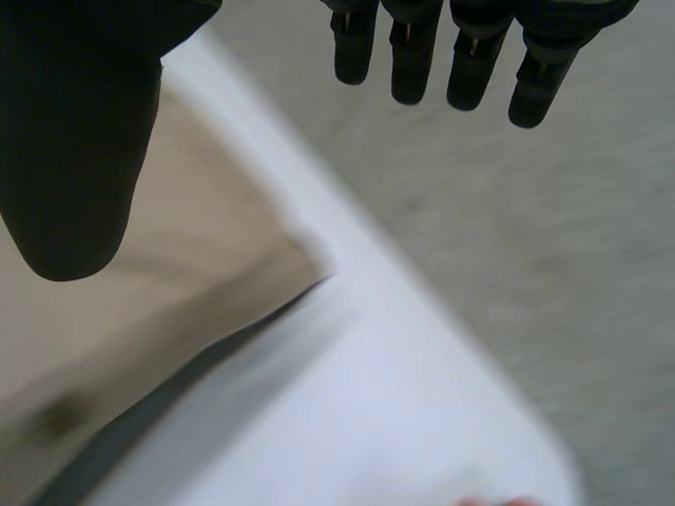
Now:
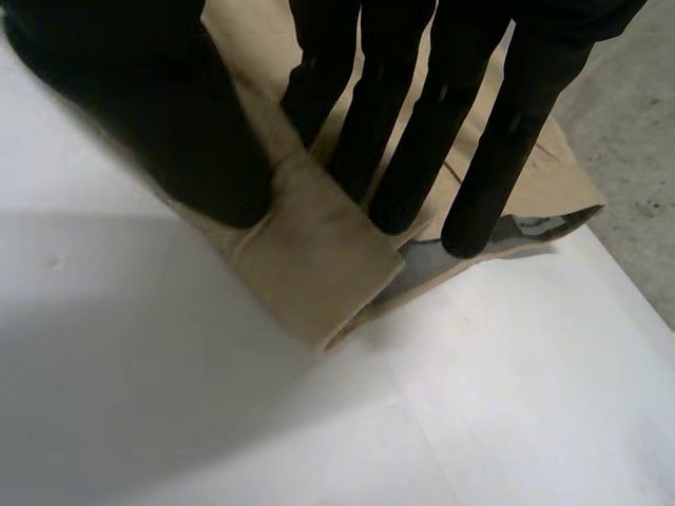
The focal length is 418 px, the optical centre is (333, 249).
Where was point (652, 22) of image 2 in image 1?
[384, 39]
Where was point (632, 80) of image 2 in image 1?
[379, 91]
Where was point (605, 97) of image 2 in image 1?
[362, 106]
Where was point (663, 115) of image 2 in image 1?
[406, 124]
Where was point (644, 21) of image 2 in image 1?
[378, 37]
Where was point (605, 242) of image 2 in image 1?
[382, 237]
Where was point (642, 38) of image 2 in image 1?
[380, 53]
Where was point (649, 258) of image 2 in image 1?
[414, 248]
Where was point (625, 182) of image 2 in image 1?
[388, 184]
